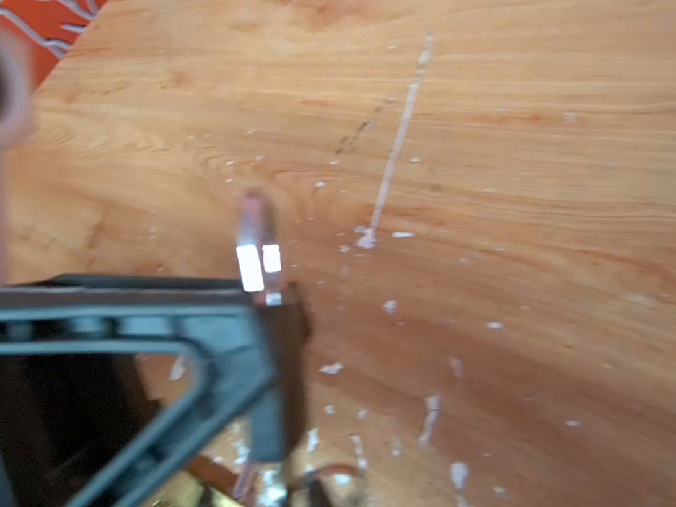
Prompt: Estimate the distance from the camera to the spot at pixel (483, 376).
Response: approx. 208 millimetres

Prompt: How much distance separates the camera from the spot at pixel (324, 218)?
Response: approx. 278 millimetres

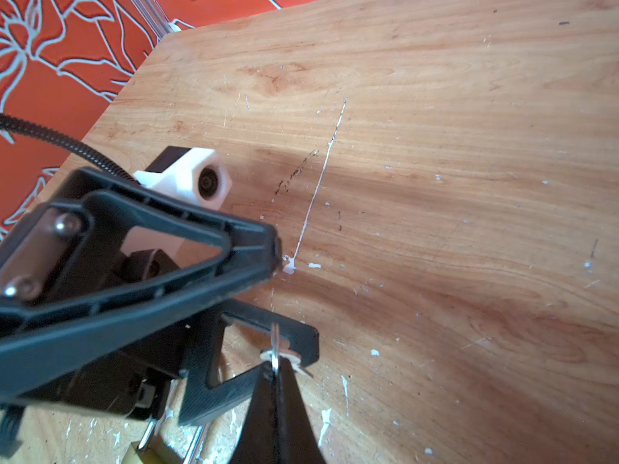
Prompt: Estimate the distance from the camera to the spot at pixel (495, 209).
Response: approx. 186 millimetres

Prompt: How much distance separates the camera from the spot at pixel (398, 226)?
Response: approx. 201 millimetres

